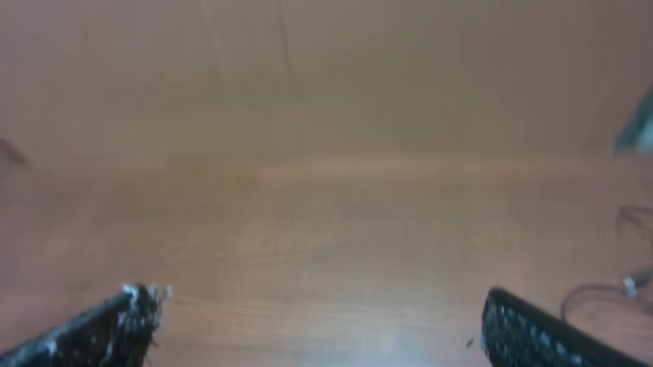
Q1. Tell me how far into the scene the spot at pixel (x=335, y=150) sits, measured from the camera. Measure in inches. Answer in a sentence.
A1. The spot at pixel (x=335, y=150) has a depth from the camera of 30.9 inches.

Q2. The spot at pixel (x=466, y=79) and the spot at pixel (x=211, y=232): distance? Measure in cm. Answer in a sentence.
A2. The distance of the spot at pixel (x=466, y=79) from the spot at pixel (x=211, y=232) is about 59.2 centimeters.

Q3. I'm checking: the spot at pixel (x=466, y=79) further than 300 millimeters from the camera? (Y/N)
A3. Y

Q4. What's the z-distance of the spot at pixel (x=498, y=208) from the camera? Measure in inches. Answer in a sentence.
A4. Seen from the camera, the spot at pixel (x=498, y=208) lies at a depth of 25.1 inches.

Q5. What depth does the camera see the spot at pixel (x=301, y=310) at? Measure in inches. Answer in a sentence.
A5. The z-distance from the camera to the spot at pixel (x=301, y=310) is 21.3 inches.

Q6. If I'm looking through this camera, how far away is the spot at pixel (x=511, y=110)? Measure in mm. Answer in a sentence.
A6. From the lens, the spot at pixel (x=511, y=110) is about 665 millimeters away.

